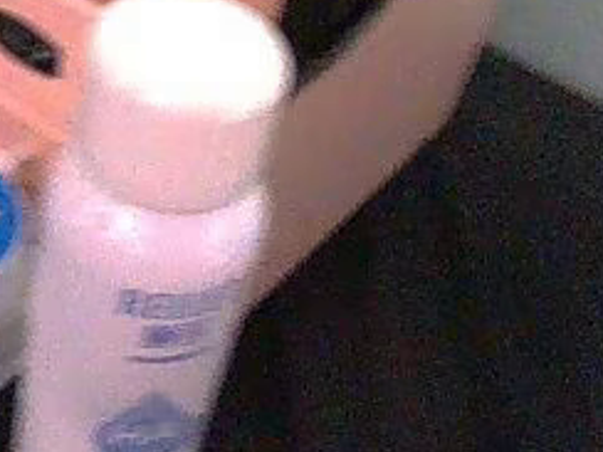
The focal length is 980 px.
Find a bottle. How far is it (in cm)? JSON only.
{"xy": [156, 201], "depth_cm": 16.9}
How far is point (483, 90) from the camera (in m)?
0.445
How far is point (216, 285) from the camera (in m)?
0.182
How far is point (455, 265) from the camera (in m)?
0.354
